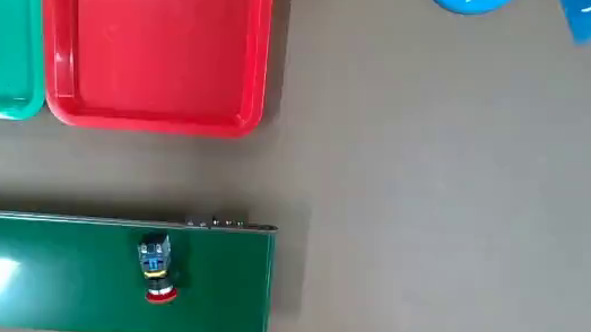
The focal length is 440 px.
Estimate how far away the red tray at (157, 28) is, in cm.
51.5
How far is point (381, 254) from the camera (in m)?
0.60
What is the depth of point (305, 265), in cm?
61.1
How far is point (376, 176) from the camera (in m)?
0.58
